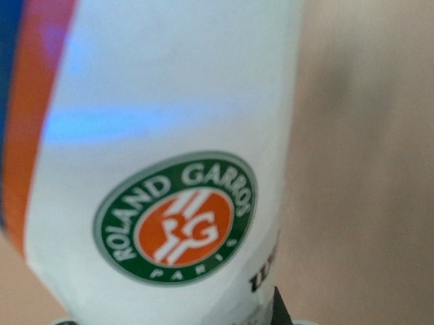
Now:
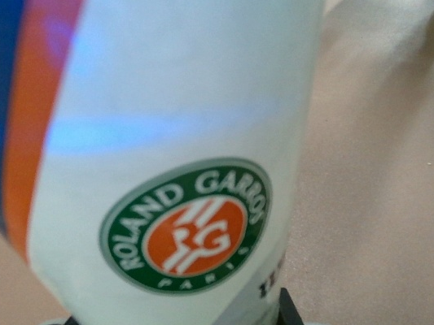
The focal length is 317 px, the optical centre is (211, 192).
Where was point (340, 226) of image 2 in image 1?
[356, 221]
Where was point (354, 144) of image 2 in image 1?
[358, 141]
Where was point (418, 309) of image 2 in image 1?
[414, 275]
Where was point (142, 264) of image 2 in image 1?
moved
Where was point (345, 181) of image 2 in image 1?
[355, 180]
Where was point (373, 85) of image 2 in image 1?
[368, 68]
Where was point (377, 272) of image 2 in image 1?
[385, 253]
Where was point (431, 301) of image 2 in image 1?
[422, 267]
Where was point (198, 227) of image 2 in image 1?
moved
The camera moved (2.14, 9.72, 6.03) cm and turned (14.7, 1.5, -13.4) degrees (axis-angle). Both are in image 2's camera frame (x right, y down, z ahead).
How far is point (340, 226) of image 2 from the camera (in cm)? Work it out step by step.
In image 1: (356, 221)
Lens distortion: small
Corrected for the turn = (356, 221) rotated by (-14.7, -1.5, 13.4) degrees = (335, 340)
Disparity in y = 340 - 226 = 114 px
Pixels from centre = 340 - 192 = 148 px
Depth = (focal length × move down - pixels from centre × move ahead) / disparity = (317 × 9.72 - 148 × 6.03) / 114 = (3081.24 - 892.44) / 114 = 2188.8 / 114 = 19.2 cm
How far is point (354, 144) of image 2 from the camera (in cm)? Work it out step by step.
In image 1: (358, 141)
Lens distortion: small
Corrected for the turn = (358, 141) rotated by (-14.7, -1.5, 13.4) degrees = (347, 257)
Disparity in y = 257 - 144 = 113 px
Pixels from centre = 257 - 192 = 65 px
Depth = (focal length × move down - pixels from centre × move ahead) / disparity = (317 × 9.72 - 65 × 6.03) / 113 = (3081.24 - 391.95) / 113 = 2689.29 / 113 = 23.8 cm
